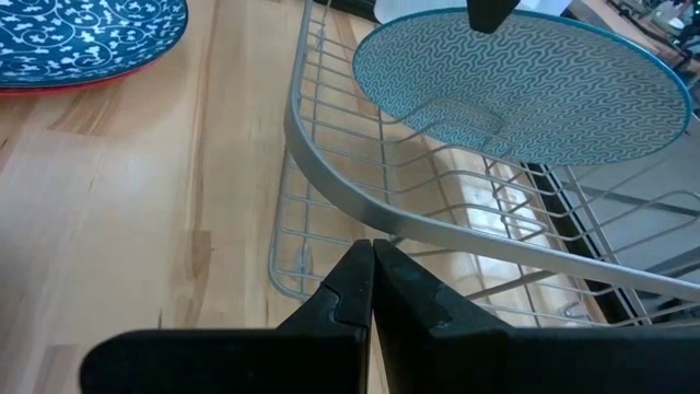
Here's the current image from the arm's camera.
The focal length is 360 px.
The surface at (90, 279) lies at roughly 7in from the camera.
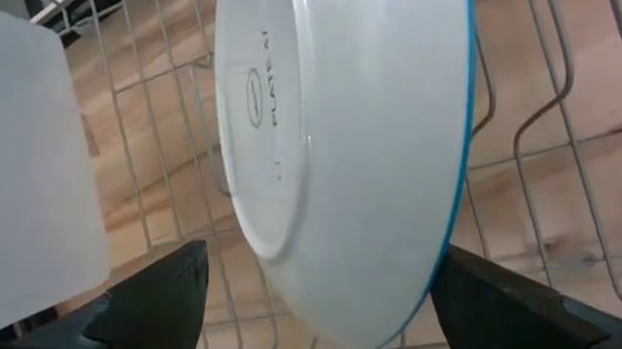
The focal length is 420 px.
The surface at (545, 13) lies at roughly 10in from the camera.
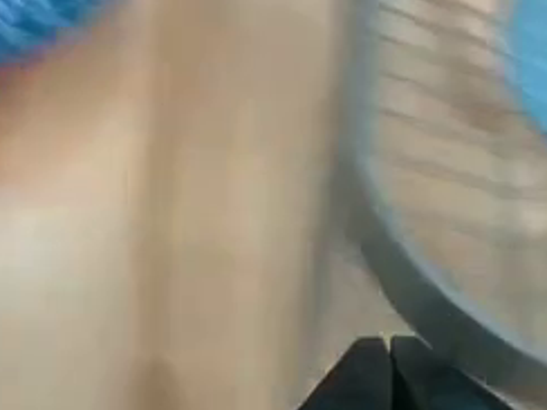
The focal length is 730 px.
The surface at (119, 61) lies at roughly 13in from the camera.
